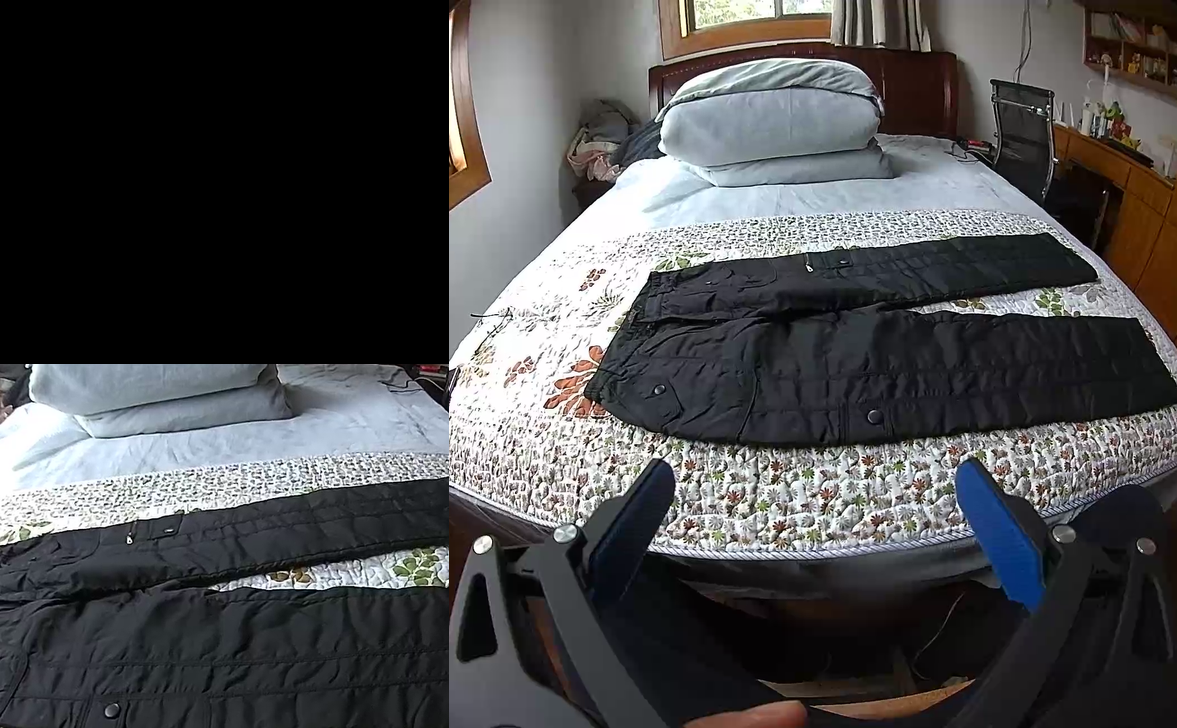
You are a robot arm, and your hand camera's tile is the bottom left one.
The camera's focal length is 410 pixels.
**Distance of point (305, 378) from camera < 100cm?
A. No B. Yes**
A.

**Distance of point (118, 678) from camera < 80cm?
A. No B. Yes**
B.

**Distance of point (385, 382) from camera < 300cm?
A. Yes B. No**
A.

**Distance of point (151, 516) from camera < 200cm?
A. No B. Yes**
B.

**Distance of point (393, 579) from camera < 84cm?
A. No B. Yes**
B.

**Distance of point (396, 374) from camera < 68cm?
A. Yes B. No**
B.

